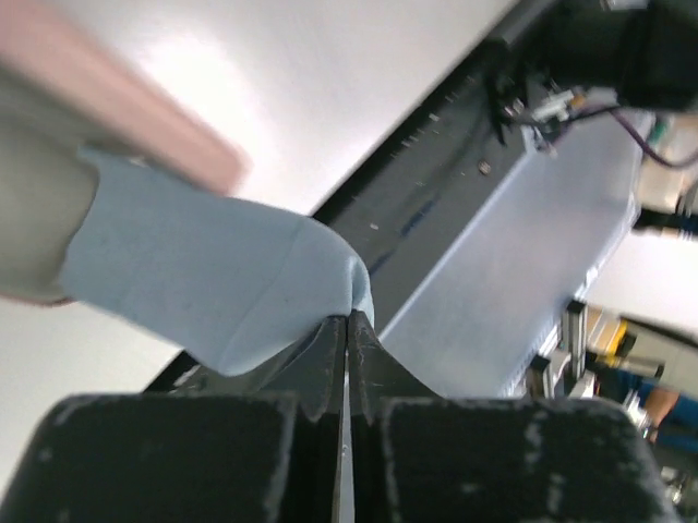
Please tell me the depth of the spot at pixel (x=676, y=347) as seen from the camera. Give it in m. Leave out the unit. 3.28
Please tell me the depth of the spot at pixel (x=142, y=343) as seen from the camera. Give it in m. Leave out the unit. 0.21
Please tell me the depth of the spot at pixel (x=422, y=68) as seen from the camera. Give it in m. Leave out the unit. 0.28
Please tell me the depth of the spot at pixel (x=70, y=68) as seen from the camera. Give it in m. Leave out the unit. 0.09
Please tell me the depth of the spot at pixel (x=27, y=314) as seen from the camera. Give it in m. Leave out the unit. 0.17
